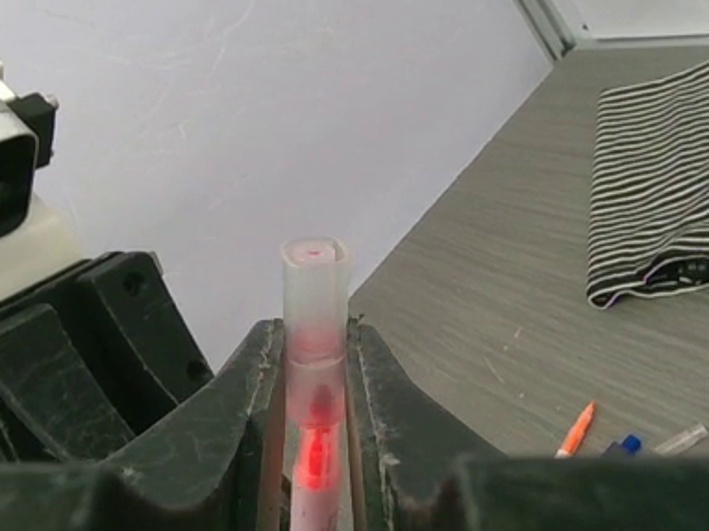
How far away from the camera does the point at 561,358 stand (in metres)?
0.588

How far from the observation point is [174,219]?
782 millimetres

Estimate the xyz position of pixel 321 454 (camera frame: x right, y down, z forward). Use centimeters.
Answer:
(-0.7, 3.9, 15.3)

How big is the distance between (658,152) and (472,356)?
250mm

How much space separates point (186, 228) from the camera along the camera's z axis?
789 millimetres

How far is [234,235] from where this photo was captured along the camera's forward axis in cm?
81.8

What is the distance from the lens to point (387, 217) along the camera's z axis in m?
0.906

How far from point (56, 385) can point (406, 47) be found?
749 mm

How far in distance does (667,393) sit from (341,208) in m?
0.459

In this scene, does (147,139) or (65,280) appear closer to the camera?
(65,280)

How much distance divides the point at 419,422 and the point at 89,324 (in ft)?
0.483

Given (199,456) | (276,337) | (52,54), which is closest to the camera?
(199,456)

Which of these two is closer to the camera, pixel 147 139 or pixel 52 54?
pixel 52 54

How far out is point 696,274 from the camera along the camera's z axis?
1.780 ft

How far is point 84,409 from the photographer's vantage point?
0.621 feet

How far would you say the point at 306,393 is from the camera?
14.5cm

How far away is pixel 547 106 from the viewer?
852 millimetres

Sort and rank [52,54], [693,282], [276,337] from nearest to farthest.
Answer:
1. [276,337]
2. [693,282]
3. [52,54]

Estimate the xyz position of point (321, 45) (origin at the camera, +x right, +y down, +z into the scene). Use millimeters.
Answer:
(-38, -248, 811)

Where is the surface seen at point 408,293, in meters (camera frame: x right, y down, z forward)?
(0.056, 0.029, 0.774)

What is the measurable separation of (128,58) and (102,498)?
747 mm

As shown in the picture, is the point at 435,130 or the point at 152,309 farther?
the point at 435,130

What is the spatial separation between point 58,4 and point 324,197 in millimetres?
352
